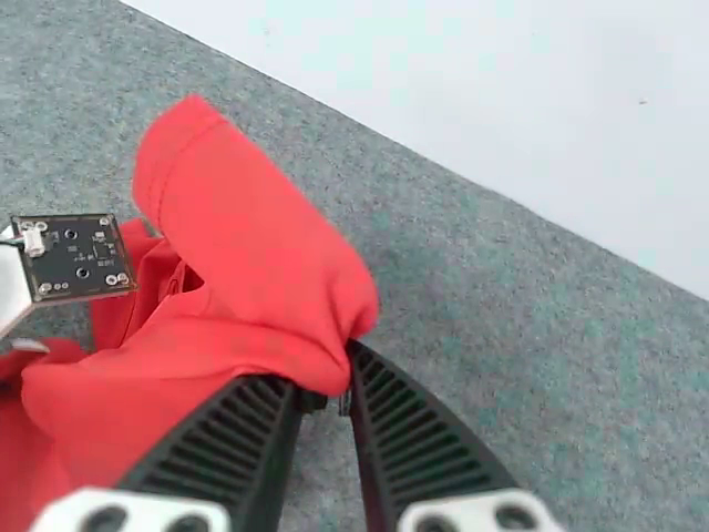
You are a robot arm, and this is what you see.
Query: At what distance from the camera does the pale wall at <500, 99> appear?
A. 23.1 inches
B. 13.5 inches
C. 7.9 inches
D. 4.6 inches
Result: B
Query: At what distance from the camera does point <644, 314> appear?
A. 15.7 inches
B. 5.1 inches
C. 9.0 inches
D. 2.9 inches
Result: A
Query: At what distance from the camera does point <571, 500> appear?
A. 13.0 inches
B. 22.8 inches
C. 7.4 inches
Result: A
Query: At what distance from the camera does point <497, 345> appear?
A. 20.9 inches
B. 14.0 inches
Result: B
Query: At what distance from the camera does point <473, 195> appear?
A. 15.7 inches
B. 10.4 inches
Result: A
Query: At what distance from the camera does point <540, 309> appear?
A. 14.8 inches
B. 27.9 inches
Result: A
